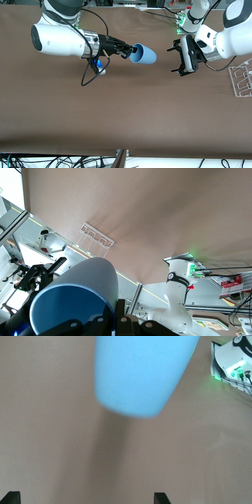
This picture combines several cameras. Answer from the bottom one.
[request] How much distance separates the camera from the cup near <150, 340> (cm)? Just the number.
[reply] 20.0
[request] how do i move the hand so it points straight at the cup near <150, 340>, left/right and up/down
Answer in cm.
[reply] 5.3 right and 12.3 up
